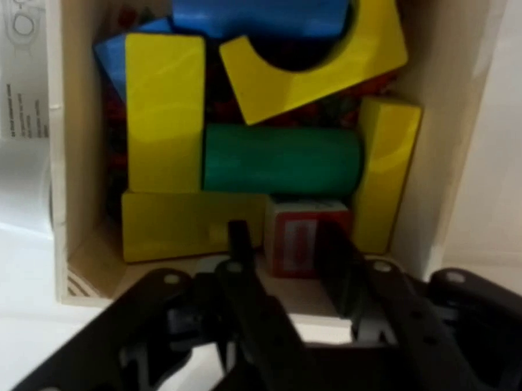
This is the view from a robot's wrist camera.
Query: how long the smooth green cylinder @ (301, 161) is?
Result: Approximately 0.060 m
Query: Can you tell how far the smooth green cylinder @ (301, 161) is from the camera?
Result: Approximately 0.162 m
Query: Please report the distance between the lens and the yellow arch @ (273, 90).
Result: Approximately 0.150 m
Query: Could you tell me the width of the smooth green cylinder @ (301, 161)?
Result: Approximately 0.025 m
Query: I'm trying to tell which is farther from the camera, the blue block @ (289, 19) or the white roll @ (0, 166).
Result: The white roll
